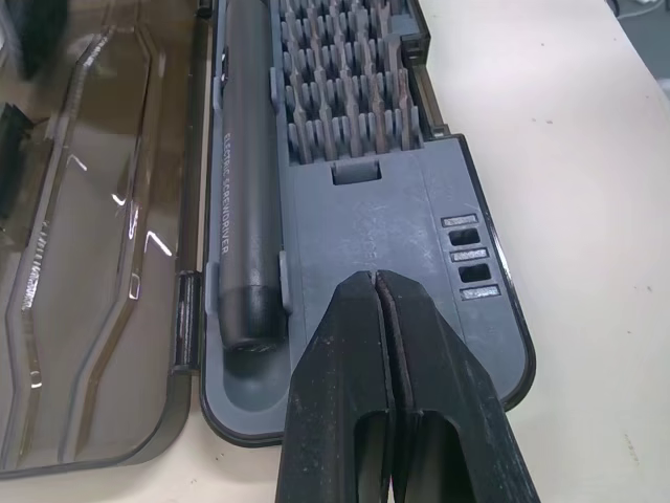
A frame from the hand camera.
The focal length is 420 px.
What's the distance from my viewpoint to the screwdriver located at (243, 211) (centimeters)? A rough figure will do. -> 11 centimetres
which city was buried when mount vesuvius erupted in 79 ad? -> pompeii was buried by the eruption, along with nearby towns like herculaneum.
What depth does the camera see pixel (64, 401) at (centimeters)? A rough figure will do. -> 11 centimetres
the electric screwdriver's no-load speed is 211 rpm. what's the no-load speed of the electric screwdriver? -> 211 rpm
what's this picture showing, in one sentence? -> it shows a black gripper over an open electric screwdriver kit on a white surface.
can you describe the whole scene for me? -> an open case with a see-through lid lies on a white surface, holding a dark electric screwdriver and rows of metal bits in a grey tray. the black gripper fingers come in from the bottom of the view, over the tray.
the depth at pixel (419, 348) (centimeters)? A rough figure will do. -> 7 centimetres
